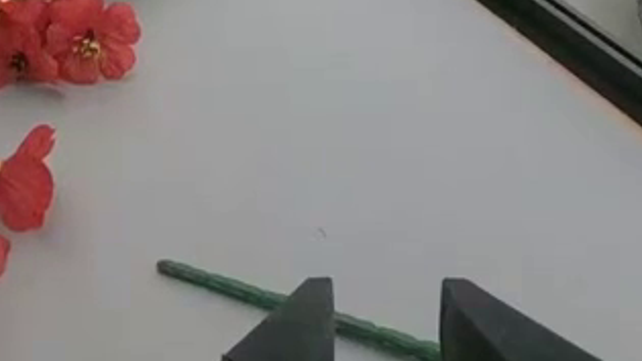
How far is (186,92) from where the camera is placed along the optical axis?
0.262 m

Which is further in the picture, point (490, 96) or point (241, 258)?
point (490, 96)

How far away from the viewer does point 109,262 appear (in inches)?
7.72

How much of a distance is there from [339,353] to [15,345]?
86 millimetres

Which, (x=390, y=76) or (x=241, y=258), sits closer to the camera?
(x=241, y=258)

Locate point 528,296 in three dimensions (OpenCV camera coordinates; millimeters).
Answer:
(68, 38, 215)

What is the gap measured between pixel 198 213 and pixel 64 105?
0.236 ft

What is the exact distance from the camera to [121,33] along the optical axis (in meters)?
0.251

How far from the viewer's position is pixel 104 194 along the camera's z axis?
215 mm

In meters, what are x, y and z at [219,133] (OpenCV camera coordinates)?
(-0.038, -0.017, 0.247)

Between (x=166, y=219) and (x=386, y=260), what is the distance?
0.238 ft

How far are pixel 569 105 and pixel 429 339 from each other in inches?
6.24

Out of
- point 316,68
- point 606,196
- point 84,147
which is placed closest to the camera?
point 84,147

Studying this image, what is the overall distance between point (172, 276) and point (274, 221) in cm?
4.0

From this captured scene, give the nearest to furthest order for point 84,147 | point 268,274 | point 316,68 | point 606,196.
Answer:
point 268,274 < point 84,147 < point 606,196 < point 316,68

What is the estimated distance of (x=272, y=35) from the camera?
302 millimetres

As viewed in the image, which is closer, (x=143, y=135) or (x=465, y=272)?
(x=465, y=272)

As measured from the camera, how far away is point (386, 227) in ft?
0.742

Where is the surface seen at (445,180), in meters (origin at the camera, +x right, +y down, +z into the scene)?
(0.047, 0.000, 0.250)

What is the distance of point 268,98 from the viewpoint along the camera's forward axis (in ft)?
0.876

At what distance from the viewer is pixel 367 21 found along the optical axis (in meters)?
0.326

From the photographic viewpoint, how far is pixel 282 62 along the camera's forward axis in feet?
0.945
